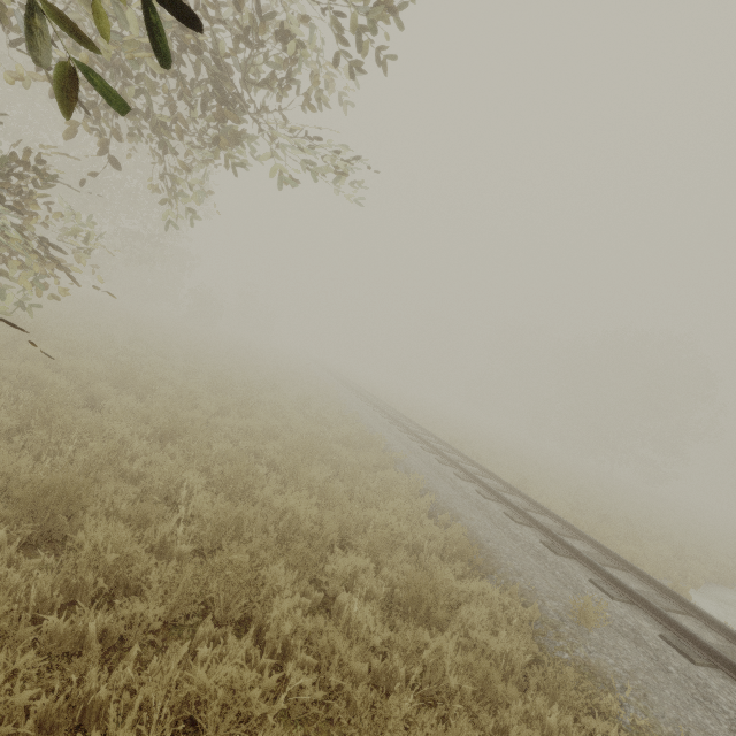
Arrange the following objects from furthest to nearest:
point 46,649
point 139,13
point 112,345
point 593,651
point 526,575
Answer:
point 139,13 > point 112,345 > point 526,575 > point 593,651 > point 46,649

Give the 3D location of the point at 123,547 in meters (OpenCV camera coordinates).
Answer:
(-2.27, 1.68, 3.43)

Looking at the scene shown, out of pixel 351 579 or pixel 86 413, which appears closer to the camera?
pixel 351 579

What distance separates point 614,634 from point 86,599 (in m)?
6.67

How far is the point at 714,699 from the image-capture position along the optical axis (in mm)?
4441

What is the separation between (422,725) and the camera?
3096 mm

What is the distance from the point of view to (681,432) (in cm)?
3300

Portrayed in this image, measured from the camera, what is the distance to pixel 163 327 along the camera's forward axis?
74.1 feet

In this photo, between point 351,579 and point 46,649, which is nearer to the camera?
point 46,649

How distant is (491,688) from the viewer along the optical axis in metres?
3.59

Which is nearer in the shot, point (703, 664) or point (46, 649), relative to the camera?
point (46, 649)

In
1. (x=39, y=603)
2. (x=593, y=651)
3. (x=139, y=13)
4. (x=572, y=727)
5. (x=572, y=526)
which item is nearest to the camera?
(x=39, y=603)

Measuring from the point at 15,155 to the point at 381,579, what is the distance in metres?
6.86

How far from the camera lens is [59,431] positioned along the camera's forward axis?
512 centimetres

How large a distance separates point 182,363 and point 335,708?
1222 cm

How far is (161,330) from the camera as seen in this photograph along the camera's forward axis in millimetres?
19812

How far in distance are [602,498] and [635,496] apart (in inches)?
478

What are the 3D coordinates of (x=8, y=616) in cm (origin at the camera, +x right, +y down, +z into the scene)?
(-242, 168, 248)

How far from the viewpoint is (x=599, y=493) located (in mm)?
19766

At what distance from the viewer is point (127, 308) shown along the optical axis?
85.4ft

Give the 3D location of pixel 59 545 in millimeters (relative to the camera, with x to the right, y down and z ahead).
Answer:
(-3261, 1877, 3887)
